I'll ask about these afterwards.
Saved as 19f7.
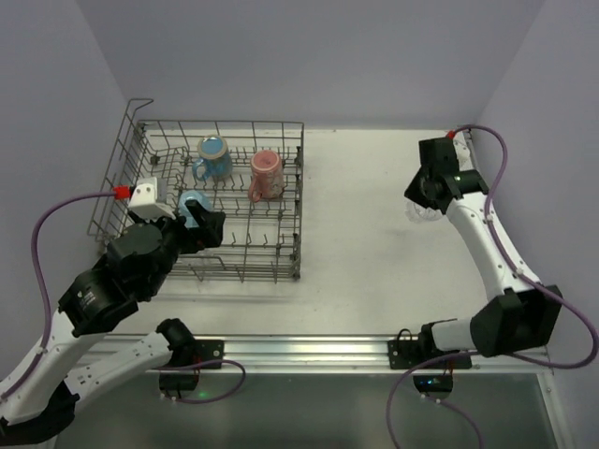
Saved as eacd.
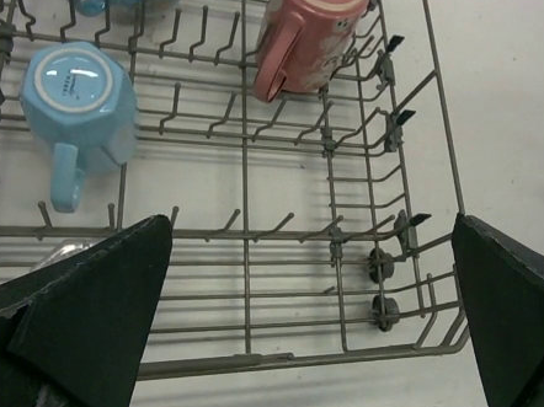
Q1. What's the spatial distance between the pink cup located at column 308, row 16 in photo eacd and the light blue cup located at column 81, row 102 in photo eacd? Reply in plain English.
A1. About 7.5 inches.

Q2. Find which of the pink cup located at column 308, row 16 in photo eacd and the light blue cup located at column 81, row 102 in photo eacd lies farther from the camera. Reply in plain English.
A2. My answer is the pink cup.

